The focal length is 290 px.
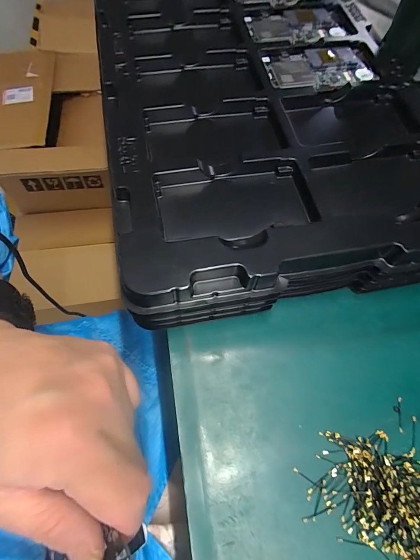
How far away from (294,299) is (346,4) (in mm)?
418

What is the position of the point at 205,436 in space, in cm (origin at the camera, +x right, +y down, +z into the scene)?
(-0.4, 12.2, 23.0)

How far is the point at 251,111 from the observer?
1.021ft

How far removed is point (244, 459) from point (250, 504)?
0.028m

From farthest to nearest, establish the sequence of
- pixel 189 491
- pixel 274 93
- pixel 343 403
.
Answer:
pixel 274 93 > pixel 343 403 > pixel 189 491

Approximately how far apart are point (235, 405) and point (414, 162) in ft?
0.967

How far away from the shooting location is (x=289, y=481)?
21.9cm

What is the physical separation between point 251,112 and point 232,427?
1.003ft

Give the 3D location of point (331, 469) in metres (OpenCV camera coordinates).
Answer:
(0.092, 0.144, 0.223)

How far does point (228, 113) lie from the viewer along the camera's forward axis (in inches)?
12.18

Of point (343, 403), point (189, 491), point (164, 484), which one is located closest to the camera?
point (189, 491)

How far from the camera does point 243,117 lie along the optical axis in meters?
0.314

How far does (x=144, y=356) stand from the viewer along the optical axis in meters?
0.457

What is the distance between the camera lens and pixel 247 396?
24.3cm

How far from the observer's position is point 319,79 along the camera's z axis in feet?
1.084

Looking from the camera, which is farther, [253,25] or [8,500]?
[253,25]

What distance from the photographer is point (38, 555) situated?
158mm

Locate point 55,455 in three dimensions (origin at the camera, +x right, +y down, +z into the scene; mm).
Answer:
(-52, 59, 99)

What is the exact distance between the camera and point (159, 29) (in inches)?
14.67

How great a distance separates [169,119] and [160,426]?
36.2 cm

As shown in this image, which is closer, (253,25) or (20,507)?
(20,507)

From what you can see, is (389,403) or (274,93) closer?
(389,403)
